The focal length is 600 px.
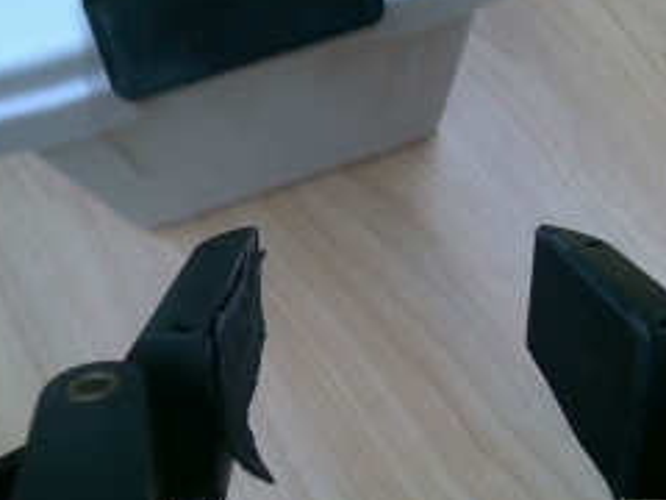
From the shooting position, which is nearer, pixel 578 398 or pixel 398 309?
pixel 578 398

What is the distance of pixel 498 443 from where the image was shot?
0.25m

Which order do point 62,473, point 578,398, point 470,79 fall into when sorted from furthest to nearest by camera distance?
1. point 470,79
2. point 578,398
3. point 62,473

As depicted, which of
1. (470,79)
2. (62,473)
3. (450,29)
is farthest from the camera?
(470,79)

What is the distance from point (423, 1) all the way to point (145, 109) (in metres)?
0.09

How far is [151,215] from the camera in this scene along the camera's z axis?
259 mm

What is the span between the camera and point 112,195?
23.0 cm

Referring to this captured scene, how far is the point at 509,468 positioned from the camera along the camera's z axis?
249 millimetres

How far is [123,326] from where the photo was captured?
0.27 meters

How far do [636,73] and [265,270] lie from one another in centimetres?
20.6

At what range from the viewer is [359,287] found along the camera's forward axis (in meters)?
0.27

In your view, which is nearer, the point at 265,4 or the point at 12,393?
the point at 265,4

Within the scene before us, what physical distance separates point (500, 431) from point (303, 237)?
0.394 feet

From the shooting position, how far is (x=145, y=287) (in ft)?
0.91

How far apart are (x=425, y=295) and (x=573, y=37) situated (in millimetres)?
154

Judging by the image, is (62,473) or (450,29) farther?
(450,29)

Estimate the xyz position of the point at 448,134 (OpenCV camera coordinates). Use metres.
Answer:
(0.056, -0.056, 0.289)

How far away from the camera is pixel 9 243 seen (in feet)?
0.94

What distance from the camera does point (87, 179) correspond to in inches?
8.27

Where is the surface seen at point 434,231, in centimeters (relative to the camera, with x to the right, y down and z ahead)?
(4.7, -0.8, 27.7)

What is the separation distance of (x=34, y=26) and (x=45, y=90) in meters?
0.02

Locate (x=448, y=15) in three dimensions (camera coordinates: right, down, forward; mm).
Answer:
(34, -68, 172)

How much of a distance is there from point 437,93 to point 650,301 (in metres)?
0.18
